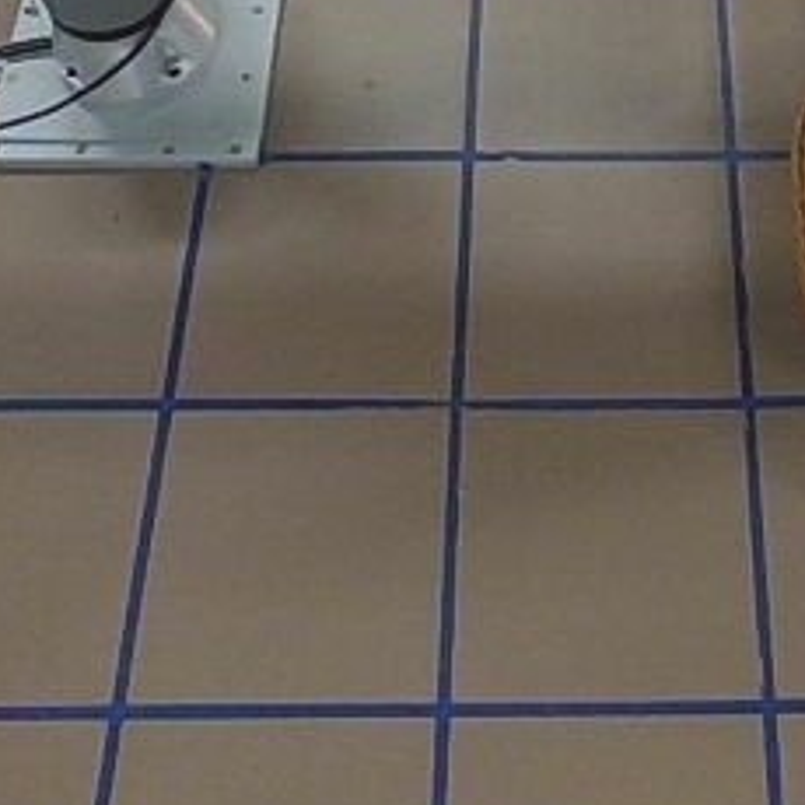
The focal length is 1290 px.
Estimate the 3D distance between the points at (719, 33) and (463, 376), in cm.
42.5
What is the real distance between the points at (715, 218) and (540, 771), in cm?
47.9
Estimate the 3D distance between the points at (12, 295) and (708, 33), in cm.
67.5
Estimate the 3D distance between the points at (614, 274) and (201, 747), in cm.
48.8
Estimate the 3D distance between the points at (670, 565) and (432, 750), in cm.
22.1
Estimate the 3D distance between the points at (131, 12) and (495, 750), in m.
0.669
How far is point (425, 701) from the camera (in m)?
0.949
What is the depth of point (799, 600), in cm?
98.4
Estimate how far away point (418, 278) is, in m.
1.122
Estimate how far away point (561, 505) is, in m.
1.024
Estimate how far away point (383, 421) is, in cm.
105.9
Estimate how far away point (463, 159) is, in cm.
118.4
